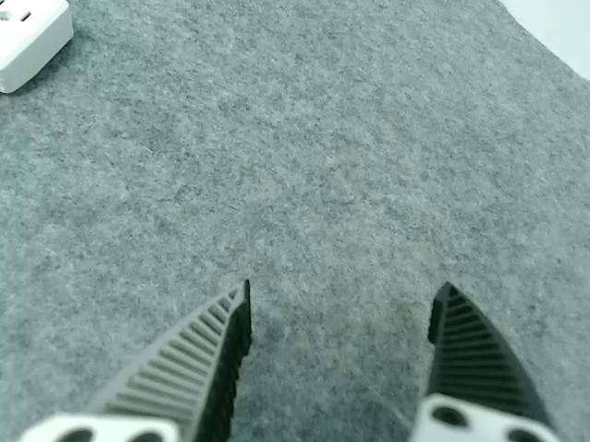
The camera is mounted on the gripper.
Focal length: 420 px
farther from camera: the spot at pixel column 362, row 186 or the spot at pixel column 539, row 170? Answer: The spot at pixel column 539, row 170
farther from camera: the spot at pixel column 550, row 61 or the spot at pixel column 432, row 257? Answer: The spot at pixel column 550, row 61
farther from camera: the spot at pixel column 410, row 90 or the spot at pixel column 521, row 71? Answer: The spot at pixel column 521, row 71
How far away does the spot at pixel column 15, row 298 sit from the point where this was shot? Roughly is fine. Answer: 14 cm
